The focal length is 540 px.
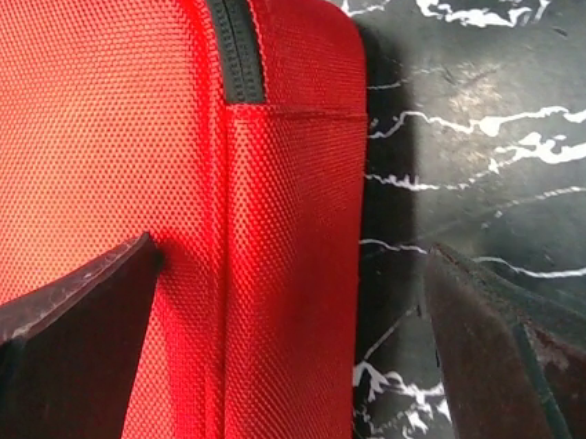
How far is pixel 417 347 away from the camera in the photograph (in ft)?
0.728

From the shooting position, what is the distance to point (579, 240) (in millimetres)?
191

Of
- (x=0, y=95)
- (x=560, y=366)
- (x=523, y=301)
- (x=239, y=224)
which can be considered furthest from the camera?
(x=0, y=95)

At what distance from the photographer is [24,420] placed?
0.081 meters

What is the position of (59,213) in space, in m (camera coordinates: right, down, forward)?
(-0.069, -0.002, 0.161)

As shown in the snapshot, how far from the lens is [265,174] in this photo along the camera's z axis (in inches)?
5.48

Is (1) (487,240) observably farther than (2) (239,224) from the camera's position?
Yes

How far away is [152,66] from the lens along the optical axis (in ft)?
0.459

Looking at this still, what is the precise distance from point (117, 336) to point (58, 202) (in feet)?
0.195

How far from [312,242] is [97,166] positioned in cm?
6.5

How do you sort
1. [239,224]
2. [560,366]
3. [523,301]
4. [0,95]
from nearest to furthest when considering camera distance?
1. [560,366]
2. [523,301]
3. [239,224]
4. [0,95]

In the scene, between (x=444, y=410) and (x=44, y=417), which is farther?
(x=444, y=410)

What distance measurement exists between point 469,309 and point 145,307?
8.1 centimetres

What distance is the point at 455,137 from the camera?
0.206m

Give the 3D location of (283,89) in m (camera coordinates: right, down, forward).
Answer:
(-0.002, -0.034, 0.140)

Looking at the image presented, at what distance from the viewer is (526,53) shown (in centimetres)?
19.2

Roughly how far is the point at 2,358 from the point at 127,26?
0.097 m

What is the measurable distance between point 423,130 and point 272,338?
0.352ft

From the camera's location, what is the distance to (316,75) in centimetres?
15.7

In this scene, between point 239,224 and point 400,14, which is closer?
point 239,224

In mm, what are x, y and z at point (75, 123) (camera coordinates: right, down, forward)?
(-63, -28, 153)

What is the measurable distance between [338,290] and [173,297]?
60mm

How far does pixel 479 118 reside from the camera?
20.2 centimetres
